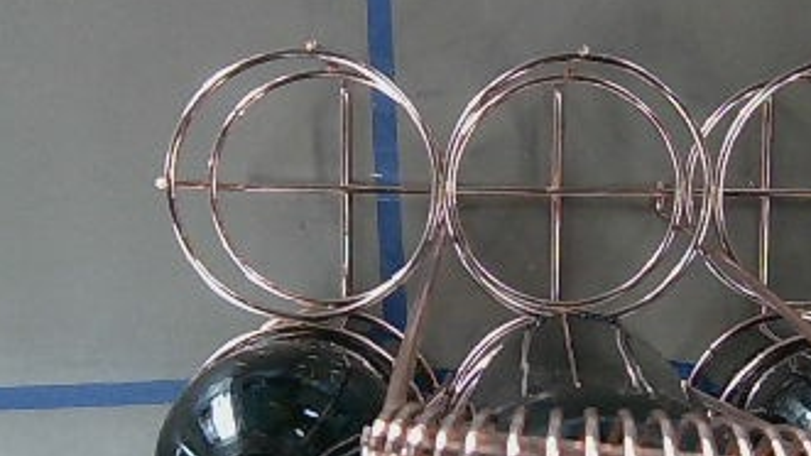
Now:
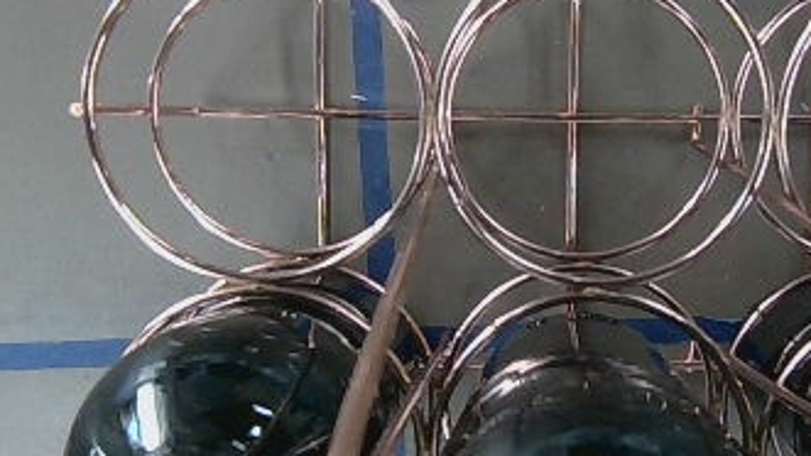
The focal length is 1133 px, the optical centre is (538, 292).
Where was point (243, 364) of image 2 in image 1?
[295, 377]
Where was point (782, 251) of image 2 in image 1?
[728, 300]
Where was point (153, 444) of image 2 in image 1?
[228, 435]
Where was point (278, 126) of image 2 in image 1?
[309, 200]
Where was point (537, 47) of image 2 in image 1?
[526, 134]
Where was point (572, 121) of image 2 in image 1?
[555, 194]
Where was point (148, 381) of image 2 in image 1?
[220, 393]
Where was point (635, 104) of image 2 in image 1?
[609, 180]
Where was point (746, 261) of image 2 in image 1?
[703, 312]
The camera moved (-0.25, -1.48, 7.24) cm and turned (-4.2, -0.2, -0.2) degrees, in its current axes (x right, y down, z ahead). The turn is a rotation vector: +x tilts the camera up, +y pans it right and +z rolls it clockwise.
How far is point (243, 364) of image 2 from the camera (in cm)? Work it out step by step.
Same point in image 1: (295, 377)
Lens distortion: small
Corrected for the turn = (295, 377) rotated by (4.2, 0.2, 0.2) degrees = (300, 293)
Shift in y = 293 − 364 = -71 px
Pixels from centre = 293 − 292 = 1 px
Depth = (focal length × move down − pixels from centre × move ahead) ÷ shift = (1133 × (-1.48) − 1 × 7.24) ÷ (-71) = (-1676.84 − 7.24) ÷ (-71) = -1684.08 ÷ (-71) = 23.7 cm
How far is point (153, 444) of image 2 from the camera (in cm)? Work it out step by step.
Same point in image 1: (228, 435)
Lens distortion: small
Corrected for the turn = (228, 435) rotated by (4.2, 0.2, 0.2) degrees = (234, 350)
Shift in y = 350 − 444 = -94 px
Pixels from centre = 350 − 292 = 58 px
Depth = (focal length × move down − pixels from centre × move ahead) ÷ shift = (1133 × (-1.48) − 58 × 7.24) ÷ (-94) = (-1676.84 − 419.92) ÷ (-94) = -2096.76 ÷ (-94) = 22.3 cm
